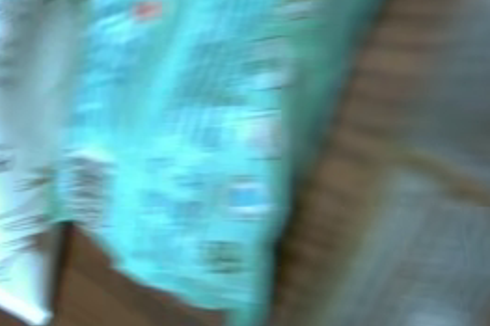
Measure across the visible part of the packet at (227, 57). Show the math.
Physical span ≈ 7.0 cm
Edges: (93, 4), (331, 98)
Apparent span = √((331 − 93)² + (98 − 4)²) = 256 px
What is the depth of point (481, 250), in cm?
14.8
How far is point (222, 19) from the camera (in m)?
0.154
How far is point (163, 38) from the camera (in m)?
0.161
